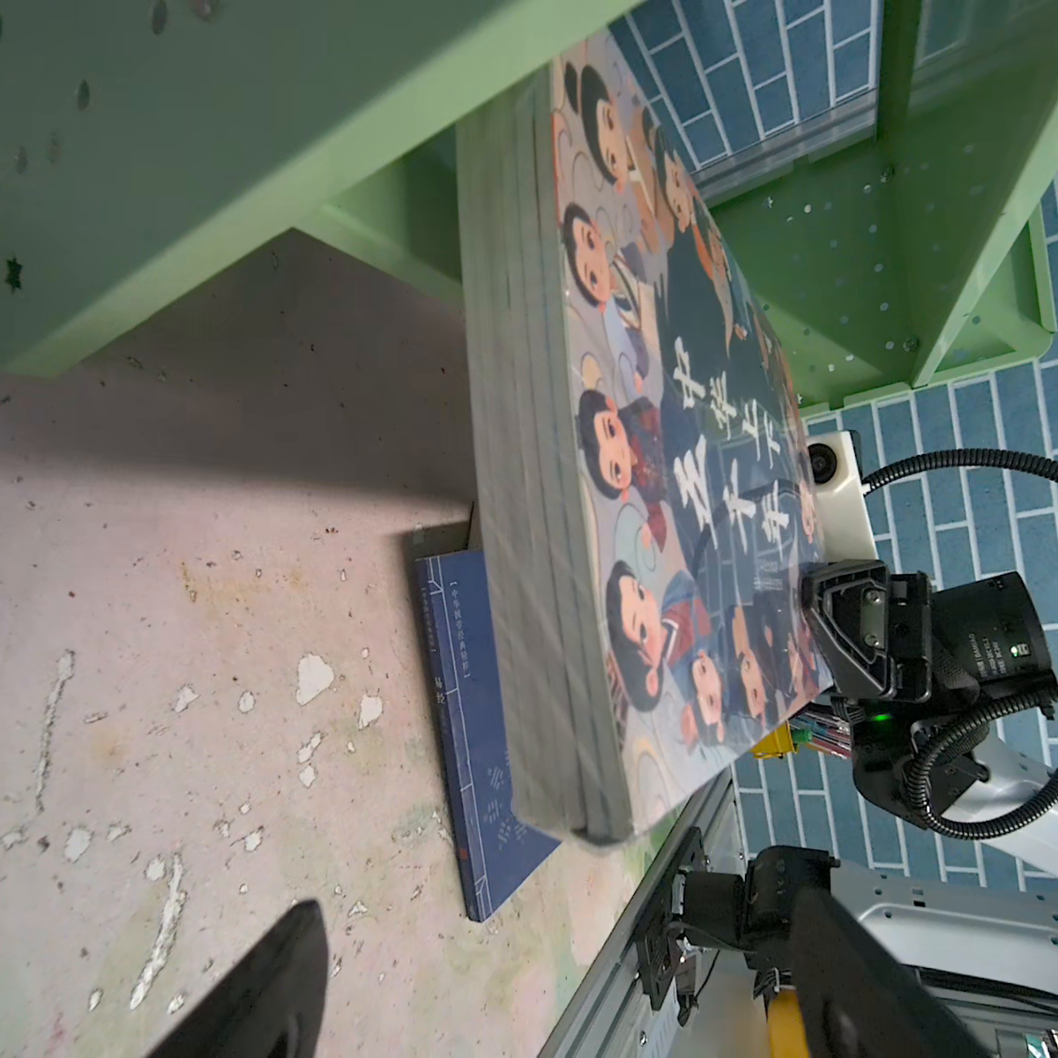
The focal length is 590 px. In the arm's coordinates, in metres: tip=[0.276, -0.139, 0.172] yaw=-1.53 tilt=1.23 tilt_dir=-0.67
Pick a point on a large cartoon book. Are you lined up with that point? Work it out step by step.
Large cartoon book: at (643, 475)
Where the gripper would land if it went straight down: (38, 874)
Offset right in the picture ≈ 0.022 m
Offset up in the picture ≈ 0.081 m
Picture right, in the arm's axes = (cos(yaw), sin(yaw)) = (cos(-1.53), sin(-1.53)) = (0.041, -0.999)
Picture up, in the arm's axes = (-sin(yaw), cos(yaw)) = (0.999, 0.041)
Move = offset right · picture right + offset up · picture up = 0.022 · (0.041, -0.999) + 0.081 · (0.999, 0.041) = (0.082, -0.019) m
New position = tip + move = (0.276, -0.139) + (0.082, -0.019) = (0.358, -0.158) m
Length of the move = √(0.082² + (-0.019)²) = 0.084 m
Lined up (within 0.02 m)? 0.084 ≥ 0.02, so no
